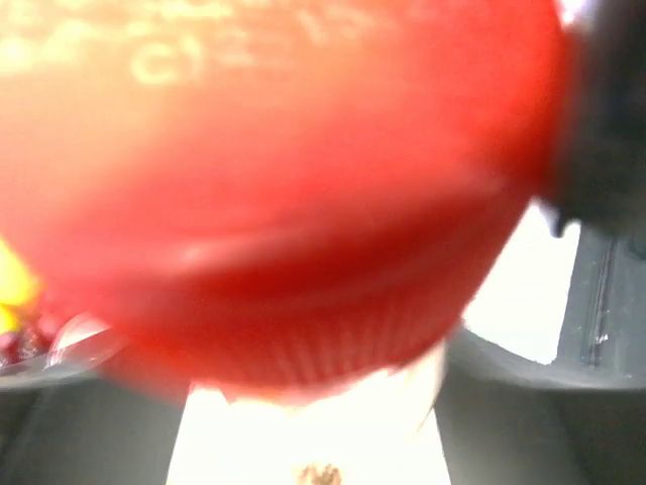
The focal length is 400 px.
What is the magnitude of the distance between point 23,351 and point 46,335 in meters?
0.019

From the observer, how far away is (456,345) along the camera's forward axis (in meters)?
0.113

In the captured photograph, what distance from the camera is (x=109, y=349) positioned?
0.293 ft

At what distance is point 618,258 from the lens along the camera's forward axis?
40.3cm

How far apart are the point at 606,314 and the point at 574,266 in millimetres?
54

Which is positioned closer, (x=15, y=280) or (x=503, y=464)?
(x=503, y=464)

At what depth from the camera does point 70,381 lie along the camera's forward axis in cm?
7.5

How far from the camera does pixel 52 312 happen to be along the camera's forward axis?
33.1 cm

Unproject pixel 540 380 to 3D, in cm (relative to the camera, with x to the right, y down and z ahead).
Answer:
(3.8, 2.3, 6.9)

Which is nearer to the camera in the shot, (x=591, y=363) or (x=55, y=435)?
(x=55, y=435)

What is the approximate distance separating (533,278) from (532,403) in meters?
0.372

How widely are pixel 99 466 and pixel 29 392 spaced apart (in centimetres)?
3.0

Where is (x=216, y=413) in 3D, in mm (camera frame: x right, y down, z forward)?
(-98, 149, 352)

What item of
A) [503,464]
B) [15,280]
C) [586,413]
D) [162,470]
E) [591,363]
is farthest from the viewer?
[591,363]

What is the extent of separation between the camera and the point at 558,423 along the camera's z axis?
0.199 ft

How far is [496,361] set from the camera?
86mm

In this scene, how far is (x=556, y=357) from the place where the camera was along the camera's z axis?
1.206 feet

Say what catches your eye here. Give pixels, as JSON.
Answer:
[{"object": "red cap", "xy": [283, 202]}]
